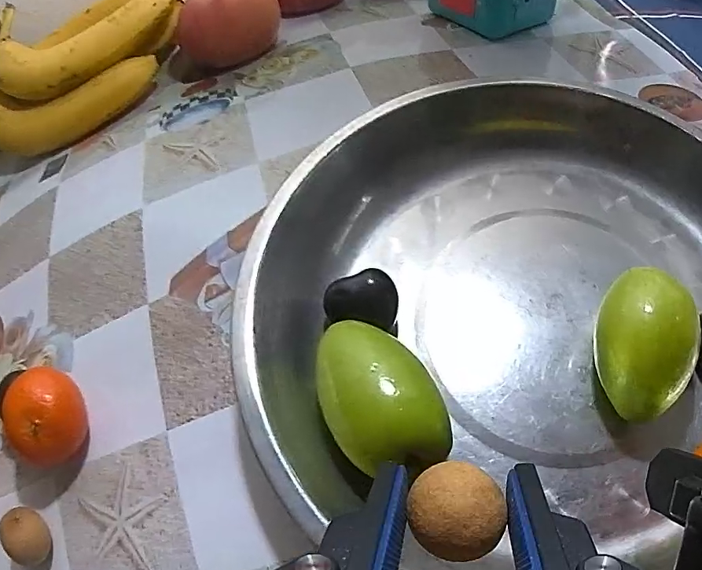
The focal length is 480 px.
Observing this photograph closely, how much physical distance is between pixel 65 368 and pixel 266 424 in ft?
0.429

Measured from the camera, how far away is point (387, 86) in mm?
265

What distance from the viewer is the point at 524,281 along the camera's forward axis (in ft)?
0.610

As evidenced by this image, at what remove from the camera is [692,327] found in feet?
0.422

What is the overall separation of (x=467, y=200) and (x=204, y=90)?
19.9 cm

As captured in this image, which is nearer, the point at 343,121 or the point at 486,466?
the point at 486,466

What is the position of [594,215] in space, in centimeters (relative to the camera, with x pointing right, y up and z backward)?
(10.9, 3.4, -19.8)

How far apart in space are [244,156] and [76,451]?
0.167 meters

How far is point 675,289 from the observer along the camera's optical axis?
13.5 centimetres

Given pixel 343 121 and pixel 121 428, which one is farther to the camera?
pixel 343 121

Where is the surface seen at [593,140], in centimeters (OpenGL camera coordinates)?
(11.4, 7.4, -20.6)

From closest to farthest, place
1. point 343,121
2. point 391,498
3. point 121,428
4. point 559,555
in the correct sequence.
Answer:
point 559,555 → point 391,498 → point 121,428 → point 343,121

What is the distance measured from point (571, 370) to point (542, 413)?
0.069 feet

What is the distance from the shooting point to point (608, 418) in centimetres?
15.1

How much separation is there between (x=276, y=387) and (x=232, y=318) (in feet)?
0.093

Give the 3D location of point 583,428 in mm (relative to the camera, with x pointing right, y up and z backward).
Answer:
(82, -51, -151)

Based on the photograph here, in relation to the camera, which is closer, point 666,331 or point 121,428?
point 666,331

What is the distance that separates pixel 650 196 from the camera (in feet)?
0.646

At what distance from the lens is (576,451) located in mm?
147

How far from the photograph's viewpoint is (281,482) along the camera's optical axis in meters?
0.129

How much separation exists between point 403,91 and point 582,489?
0.734ft

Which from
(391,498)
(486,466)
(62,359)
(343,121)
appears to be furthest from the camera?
(343,121)

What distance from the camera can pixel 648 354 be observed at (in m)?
0.129
